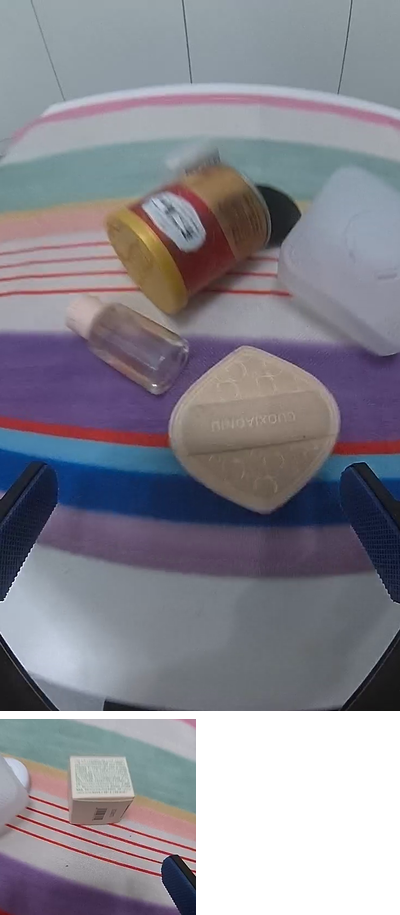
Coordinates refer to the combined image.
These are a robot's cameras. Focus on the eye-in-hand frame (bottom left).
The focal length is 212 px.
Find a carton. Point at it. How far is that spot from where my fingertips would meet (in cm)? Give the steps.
Where the fingertips would meet: at (73, 852), depth ≈ 12.9 cm
Carton: at (100, 788), depth ≈ 16.8 cm
Forward = object depth − fingertip depth = 16.8 − 12.9 = 3.9 cm
Right of the fingertips ≈ 2.2 cm
Down from the fingertips ≈ -4.0 cm
Distance = √(forward² + right² + down²) = √(3.9² + 2.2² + (-4.0)²) = 6.0 cm
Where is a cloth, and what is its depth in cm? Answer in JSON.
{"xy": [105, 722], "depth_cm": 28.3}
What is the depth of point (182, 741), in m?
0.278
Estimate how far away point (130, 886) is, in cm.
17.7
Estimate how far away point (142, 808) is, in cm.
21.8
